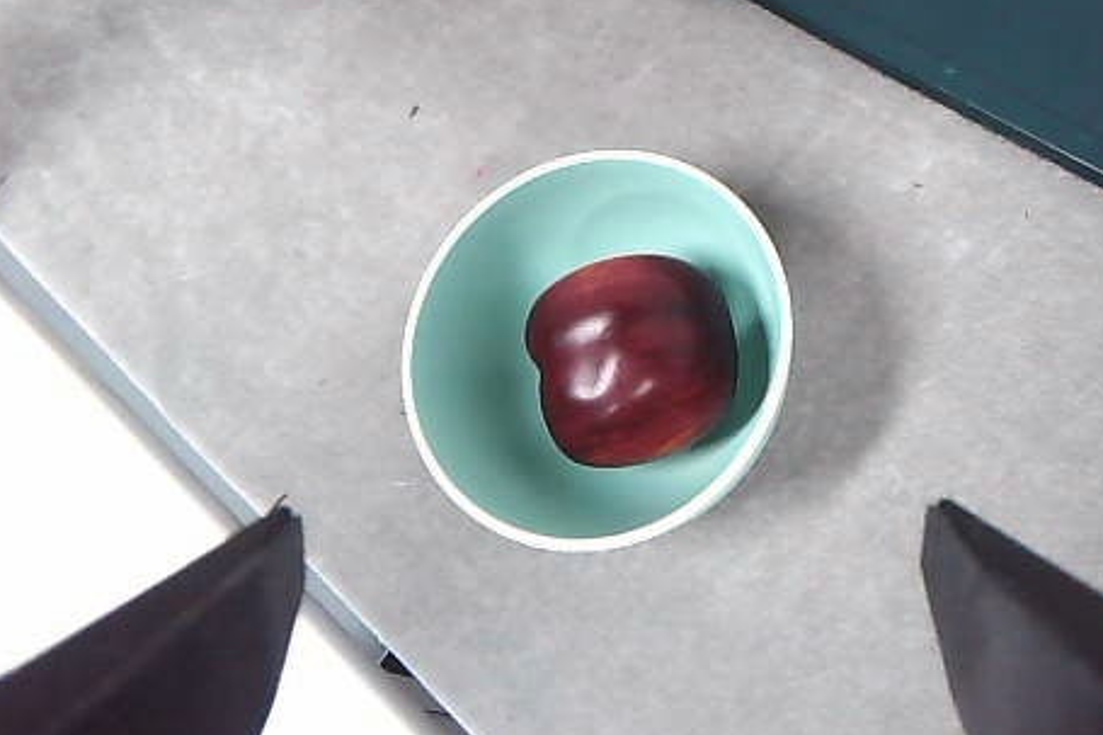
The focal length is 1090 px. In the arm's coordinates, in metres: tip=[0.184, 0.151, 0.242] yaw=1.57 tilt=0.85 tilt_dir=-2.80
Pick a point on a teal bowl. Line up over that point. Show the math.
Teal bowl: at (575, 209)
Spot straight below the gripper: (886, 677)
Offset right in the image ≈ -0.078 m
Offset up in the image ≈ 0.139 m
Image right, in the arm's axes = (cos(yaw), sin(yaw)) = (cos(1.57), sin(1.57)) = (0.001, 1.000)
Image up, in the arm's axes = (-sin(yaw), cos(yaw)) = (-1.000, 0.001)
Move = offset right × image right + offset up × image up = -0.078 × (0.001, 1.000) + 0.139 × (-1.000, 0.001) = (-0.139, -0.078) m
Goal = tip + move = (0.184, 0.151) + (-0.139, -0.078) = (0.045, 0.073) m
Distance to move = √((-0.139)² + (-0.078)²) = 0.159 m
Already lined up (within 0.02 m)? 0.159 ≥ 0.02, so no
